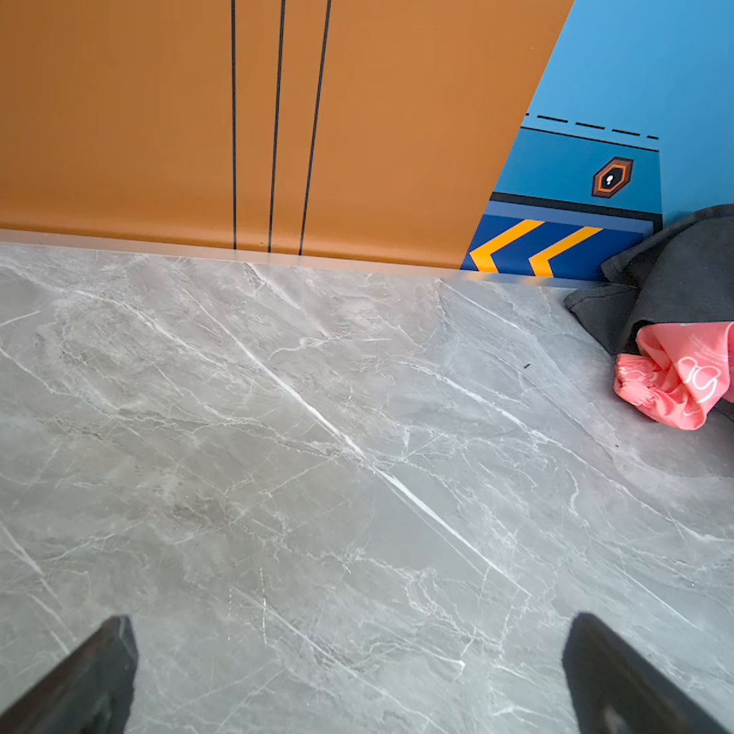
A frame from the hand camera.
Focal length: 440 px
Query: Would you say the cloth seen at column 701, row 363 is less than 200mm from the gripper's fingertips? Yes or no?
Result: no
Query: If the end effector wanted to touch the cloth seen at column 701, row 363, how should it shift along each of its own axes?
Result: right 302mm, down 65mm, forward 284mm
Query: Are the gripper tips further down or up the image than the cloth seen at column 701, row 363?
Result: down
